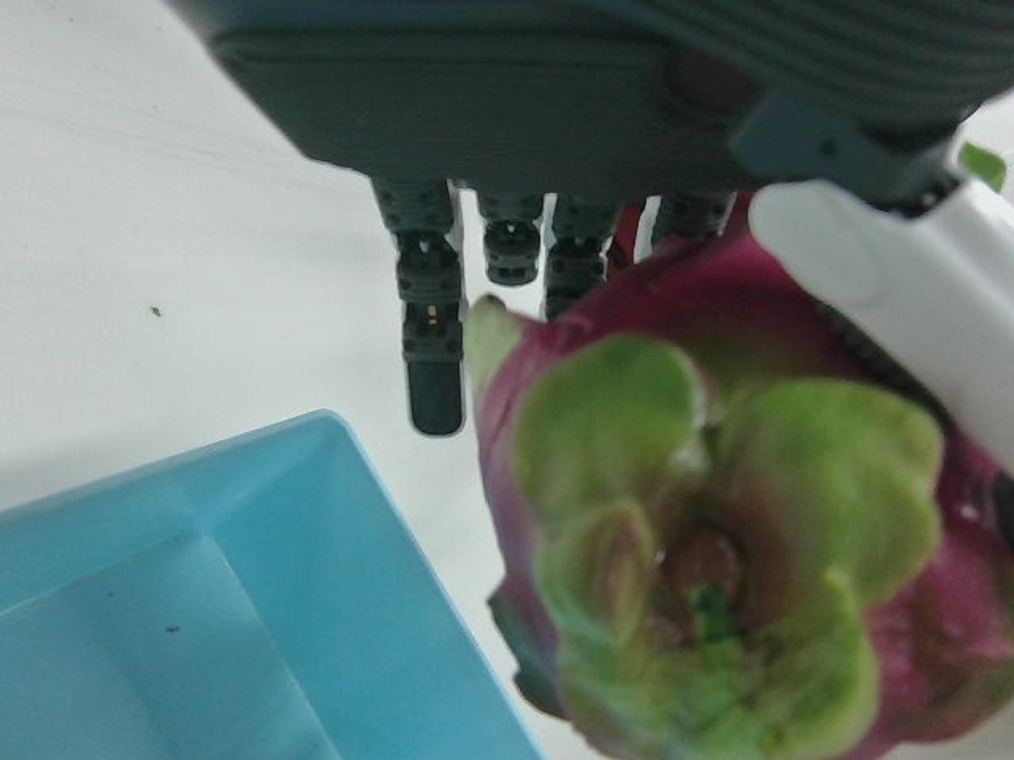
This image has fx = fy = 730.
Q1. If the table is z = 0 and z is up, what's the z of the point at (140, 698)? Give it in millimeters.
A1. about 0 mm

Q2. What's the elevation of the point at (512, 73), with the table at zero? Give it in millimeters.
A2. about 296 mm

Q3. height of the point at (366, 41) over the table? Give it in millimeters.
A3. about 286 mm

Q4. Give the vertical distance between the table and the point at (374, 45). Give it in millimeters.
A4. about 286 mm

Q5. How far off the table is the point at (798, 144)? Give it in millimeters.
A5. about 315 mm

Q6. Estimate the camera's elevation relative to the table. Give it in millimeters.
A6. about 311 mm

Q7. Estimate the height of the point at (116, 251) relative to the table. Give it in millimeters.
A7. about 0 mm

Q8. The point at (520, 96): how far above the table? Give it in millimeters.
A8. about 295 mm

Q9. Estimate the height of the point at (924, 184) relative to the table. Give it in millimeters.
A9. about 323 mm

